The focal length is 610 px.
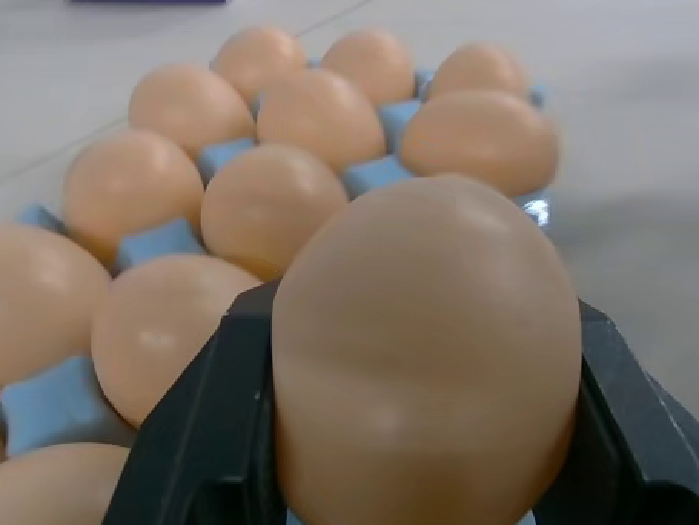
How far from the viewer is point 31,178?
0.262 meters

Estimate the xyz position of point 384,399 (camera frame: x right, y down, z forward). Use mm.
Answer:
(4, 14, 63)

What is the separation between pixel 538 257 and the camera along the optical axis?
69mm

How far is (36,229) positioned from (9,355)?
0.033 metres

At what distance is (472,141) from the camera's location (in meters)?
0.184

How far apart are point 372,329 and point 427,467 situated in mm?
15

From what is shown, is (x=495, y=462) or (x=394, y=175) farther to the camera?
(x=394, y=175)

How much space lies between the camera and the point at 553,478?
0.228 feet

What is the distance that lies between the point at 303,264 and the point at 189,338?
0.057m

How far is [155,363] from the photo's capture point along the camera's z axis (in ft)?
0.396

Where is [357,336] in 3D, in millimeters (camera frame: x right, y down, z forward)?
(1, 8, 65)

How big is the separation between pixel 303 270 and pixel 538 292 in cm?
2.7

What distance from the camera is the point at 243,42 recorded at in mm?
240

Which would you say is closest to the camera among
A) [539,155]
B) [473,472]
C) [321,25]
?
[473,472]

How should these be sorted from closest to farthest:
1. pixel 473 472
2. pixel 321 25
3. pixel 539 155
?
pixel 473 472 → pixel 539 155 → pixel 321 25

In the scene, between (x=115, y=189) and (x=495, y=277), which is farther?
(x=115, y=189)

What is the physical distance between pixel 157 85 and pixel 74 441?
129 millimetres

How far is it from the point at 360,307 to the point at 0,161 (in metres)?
0.265

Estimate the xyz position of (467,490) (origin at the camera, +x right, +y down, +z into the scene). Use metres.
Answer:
(0.012, 0.024, 0.062)

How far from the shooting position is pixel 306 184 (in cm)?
15.8

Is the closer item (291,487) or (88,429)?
(291,487)

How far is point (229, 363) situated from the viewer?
0.069m

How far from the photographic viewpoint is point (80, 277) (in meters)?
0.143
